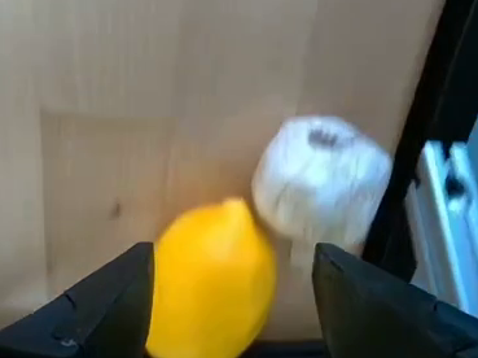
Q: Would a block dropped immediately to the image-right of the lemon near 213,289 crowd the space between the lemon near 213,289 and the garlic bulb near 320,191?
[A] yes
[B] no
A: [A] yes
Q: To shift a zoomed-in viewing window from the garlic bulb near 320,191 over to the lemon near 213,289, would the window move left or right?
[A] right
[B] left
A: [B] left
